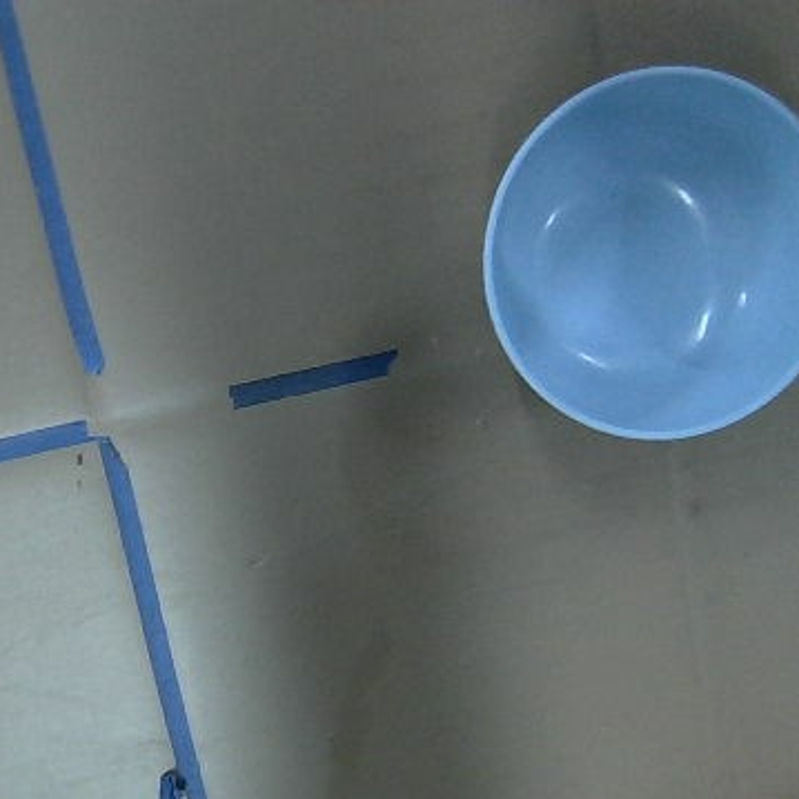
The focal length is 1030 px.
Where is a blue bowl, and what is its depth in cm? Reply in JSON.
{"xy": [664, 250], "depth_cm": 42.6}
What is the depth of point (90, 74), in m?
0.426
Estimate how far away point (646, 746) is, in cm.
47.1
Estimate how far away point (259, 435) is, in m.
0.449
